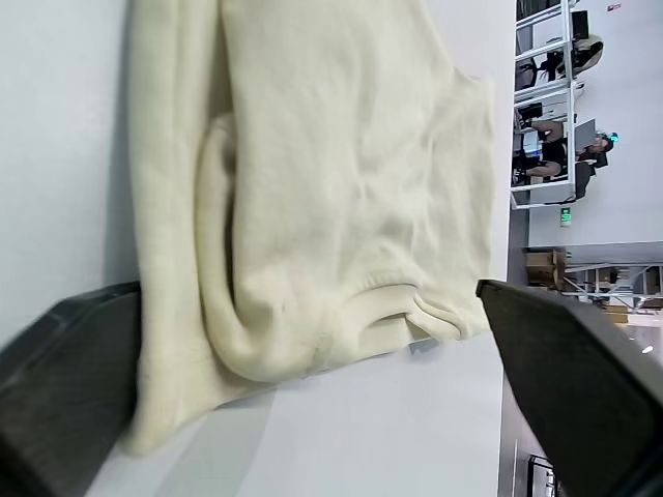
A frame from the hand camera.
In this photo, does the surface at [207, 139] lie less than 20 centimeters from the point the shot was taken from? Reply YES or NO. YES.
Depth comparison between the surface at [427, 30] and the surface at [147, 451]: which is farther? Probably the surface at [427, 30].
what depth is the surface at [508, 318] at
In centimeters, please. 8.4 centimeters.
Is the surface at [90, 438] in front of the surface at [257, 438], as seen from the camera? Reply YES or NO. YES.
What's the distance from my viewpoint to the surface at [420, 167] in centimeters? Roughly 19.4 centimeters from the viewpoint.
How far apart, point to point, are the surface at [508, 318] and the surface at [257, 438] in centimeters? I'd say 9.2 centimeters.
